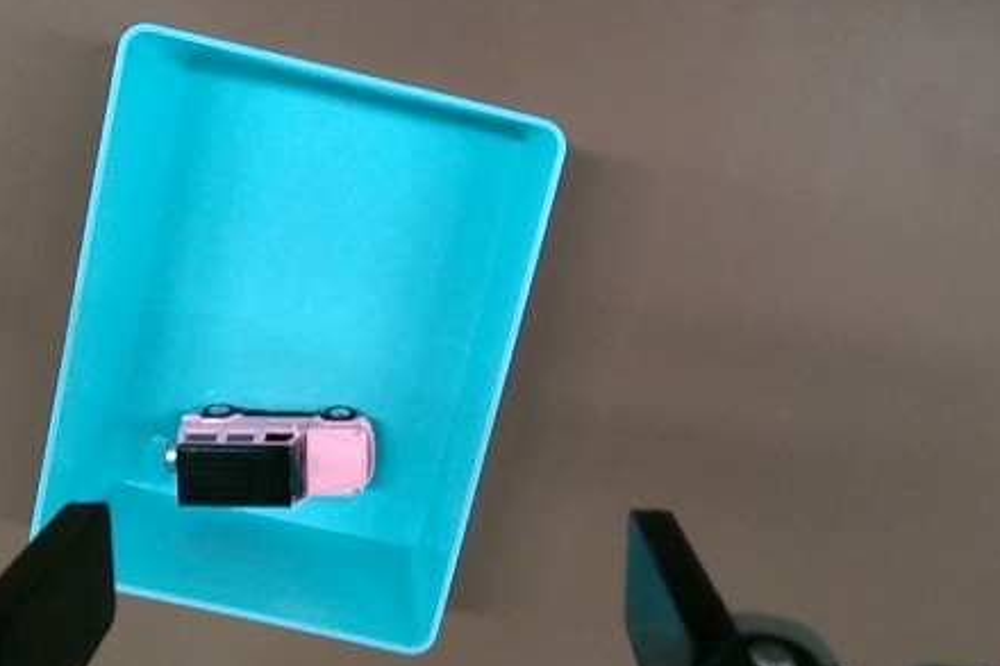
- the pink jeep toy located at <235, 455> grasp width: 0.059 meters.
- real length of the pink jeep toy located at <235, 455>: 0.128 meters.
- Distance (the turquoise bin located at <317, 237>, the pink jeep toy located at <235, 455>): 0.145 meters.
